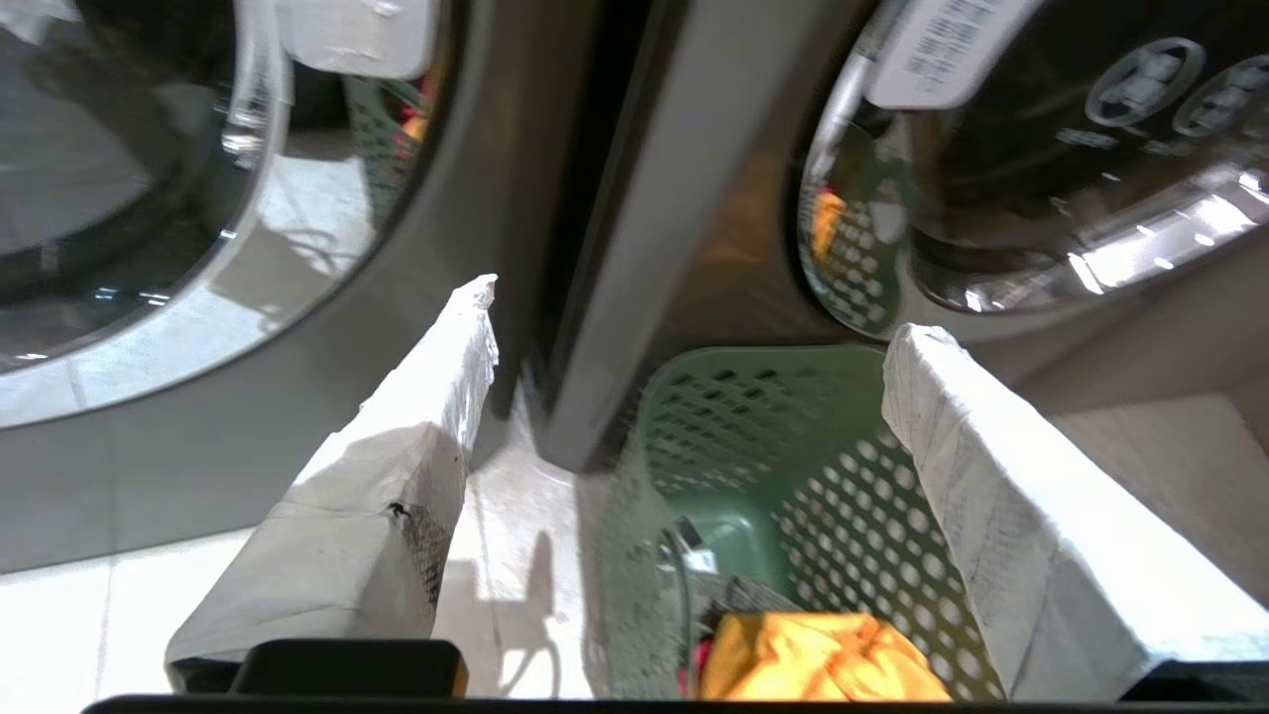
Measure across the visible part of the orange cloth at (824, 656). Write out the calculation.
True size ≈ 17.4 cm
Edge pixels: (710, 656), (924, 656)
Apparent size = 924 - 710 = 214 px
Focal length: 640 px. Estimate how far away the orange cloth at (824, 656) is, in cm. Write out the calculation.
Depth = focal length · true size / apparent size = 640 · 17.4 / 214 = 52.0 cm
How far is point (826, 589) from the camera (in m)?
0.62
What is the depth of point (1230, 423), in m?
1.05
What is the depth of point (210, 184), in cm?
25.8
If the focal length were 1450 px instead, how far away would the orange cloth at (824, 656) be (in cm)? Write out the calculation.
Depth = focal length · true size / apparent size = 1450 · 17.4 / 214 = 117.9 cm
